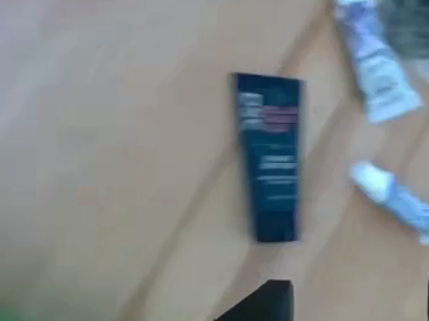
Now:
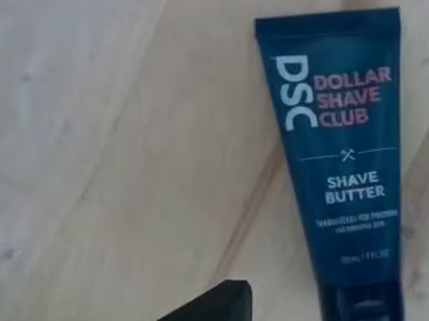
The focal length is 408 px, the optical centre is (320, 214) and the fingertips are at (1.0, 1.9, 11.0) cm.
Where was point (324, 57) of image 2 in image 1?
[269, 96]
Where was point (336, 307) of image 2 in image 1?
[263, 223]
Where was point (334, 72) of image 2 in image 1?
[273, 105]
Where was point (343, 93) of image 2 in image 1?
[276, 116]
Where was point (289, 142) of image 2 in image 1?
[246, 135]
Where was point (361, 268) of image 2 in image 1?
[278, 203]
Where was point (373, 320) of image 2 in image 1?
[282, 231]
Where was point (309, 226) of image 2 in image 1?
[252, 179]
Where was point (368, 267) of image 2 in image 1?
[281, 203]
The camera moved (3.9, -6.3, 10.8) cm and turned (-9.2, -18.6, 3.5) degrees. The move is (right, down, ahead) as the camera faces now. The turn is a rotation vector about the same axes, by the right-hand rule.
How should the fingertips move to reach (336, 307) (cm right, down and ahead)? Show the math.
Match in image 1: (263, 223)
Lens distortion: small
With the camera's turn undone = (263, 223) rotated by (9.2, 18.6, -3.5) degrees = (396, 156)
Disparity in y = 156 - 307 = -151 px
Pixels from centre = 156 - 214 = -58 px
Depth = (focal length * move down - pixels from centre * move ahead) / disparity = (408 * (-6.3) - (-58) * 10.8) / (-151) = (-2570.4 - (-626.4)) / (-151) = -1944 / (-151) = 12.9 cm
Right of the camera = (x - centre x) * depth / focal length = (336 - 320) * 12.9 / 408 = 0.5 cm
Down from the camera = (y - centre y) * depth / focal length = (307 - 214) * 12.9 / 408 = 2.9 cm
Offset = (right, down, depth) - fingertips = (0.5, 2.9, 12.9) - (1.0, 1.9, 11.0) = (-0.5, 1.0, 1.9) cm
Between the fingers? maybe
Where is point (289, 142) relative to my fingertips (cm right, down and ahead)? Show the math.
Match in image 1: (246, 135)
Lens distortion: small
With the camera's turn undone = (246, 135) rotated by (9.2, 18.6, -3.5) degrees = (373, 65)
Disparity in x = 373 - 289 = 84 px
Pixels from centre = 373 - 320 = 53 px
Depth = (focal length * move right - pixels from centre * move ahead) / disparity = (408 * 3.9 - 53 * 10.8) / 84 = (1591.2 - 572.4) / 84 = 1018.8 / 84 = 12.1 cm
Right of the camera = (x - centre x) * depth / focal length = (289 - 320) * 12.1 / 408 = -0.9 cm
Down from the camera = (y - centre y) * depth / focal length = (142 - 214) * 12.1 / 408 = -2.1 cm
Offset = (right, down, depth) - fingertips = (-0.9, -2.1, 12.1) - (1.0, 1.9, 11.0) = (-1.9, -4.0, 1.1) cm
Between the fingers? no
